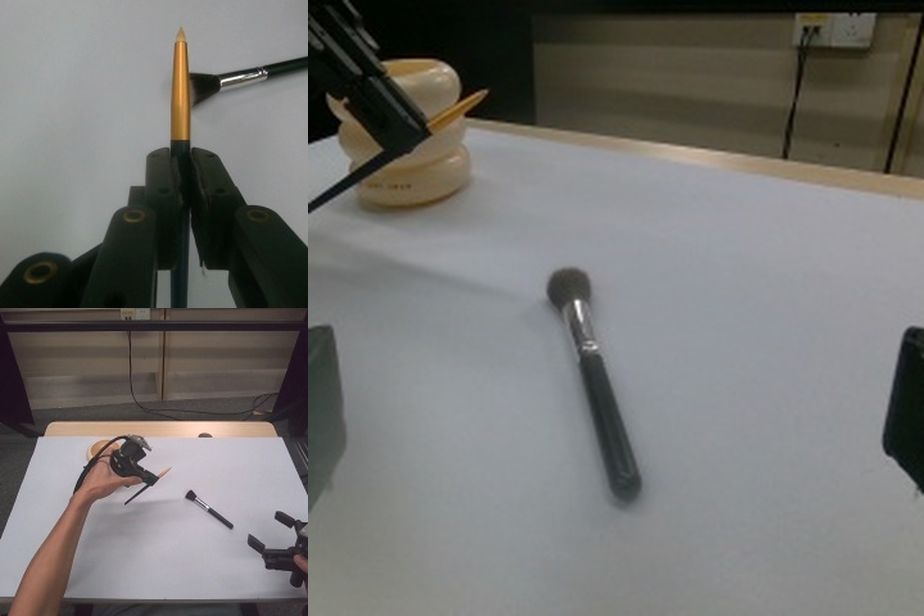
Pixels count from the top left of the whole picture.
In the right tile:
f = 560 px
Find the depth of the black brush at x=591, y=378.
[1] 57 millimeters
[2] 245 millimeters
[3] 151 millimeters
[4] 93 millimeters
[2]
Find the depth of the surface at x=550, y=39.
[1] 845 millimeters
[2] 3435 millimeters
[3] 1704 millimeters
[3]
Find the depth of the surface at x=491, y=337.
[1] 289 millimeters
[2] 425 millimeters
[1]
